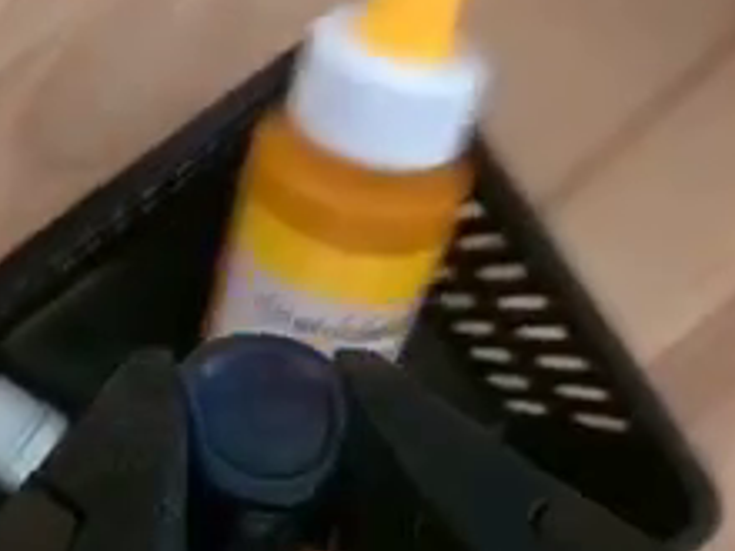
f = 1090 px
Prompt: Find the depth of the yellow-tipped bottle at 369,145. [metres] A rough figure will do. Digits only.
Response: 0.15

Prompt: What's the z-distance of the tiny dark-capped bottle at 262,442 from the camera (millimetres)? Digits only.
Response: 92

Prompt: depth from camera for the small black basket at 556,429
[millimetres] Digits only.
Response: 220

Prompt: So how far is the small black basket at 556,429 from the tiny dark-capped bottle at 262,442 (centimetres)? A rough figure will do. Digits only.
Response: 14

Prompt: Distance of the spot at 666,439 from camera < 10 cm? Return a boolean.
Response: false

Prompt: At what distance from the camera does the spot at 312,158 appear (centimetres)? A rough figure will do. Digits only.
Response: 15

